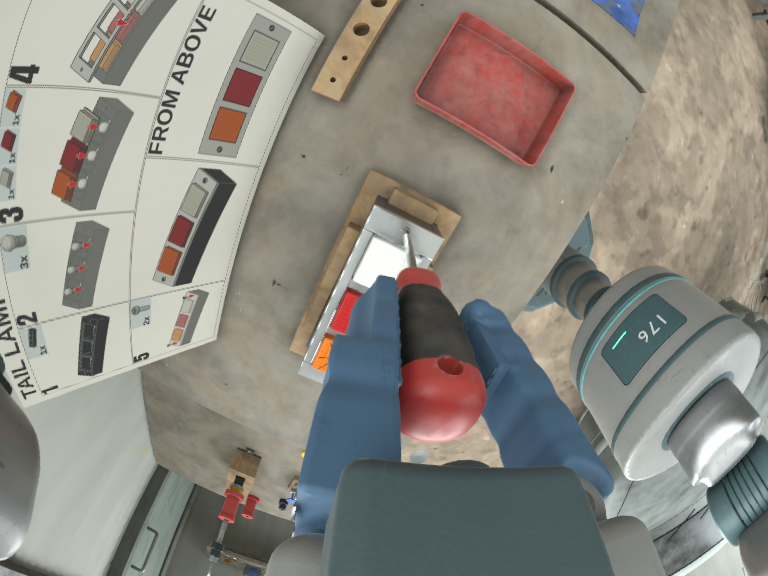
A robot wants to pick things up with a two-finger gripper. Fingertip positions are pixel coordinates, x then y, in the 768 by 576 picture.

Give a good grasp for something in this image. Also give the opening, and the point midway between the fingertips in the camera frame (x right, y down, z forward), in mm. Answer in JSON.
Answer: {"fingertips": [[509, 69], [515, 34]], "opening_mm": 45, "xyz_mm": [135, -247, 240]}

